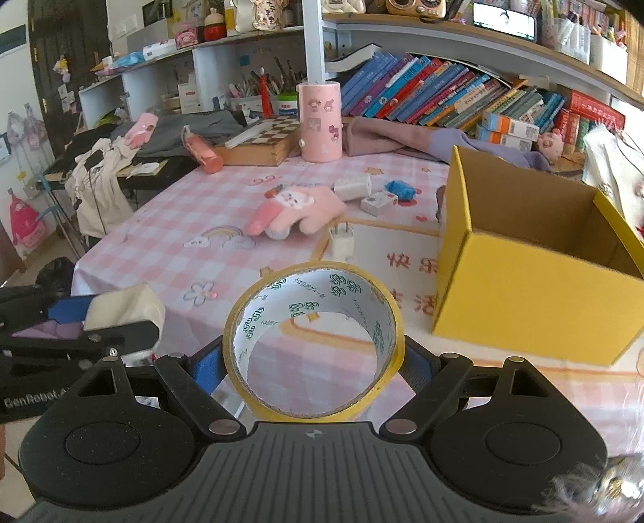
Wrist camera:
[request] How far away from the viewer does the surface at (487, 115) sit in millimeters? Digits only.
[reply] 550
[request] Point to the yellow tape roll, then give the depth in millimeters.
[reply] (314, 338), 267 mm
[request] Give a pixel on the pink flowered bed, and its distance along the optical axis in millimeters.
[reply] No pink flowered bed in view.
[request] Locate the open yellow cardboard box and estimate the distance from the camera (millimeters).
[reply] (535, 282), 180 mm
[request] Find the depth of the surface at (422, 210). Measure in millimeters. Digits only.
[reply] 427
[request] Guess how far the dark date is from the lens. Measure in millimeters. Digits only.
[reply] Not in the image.
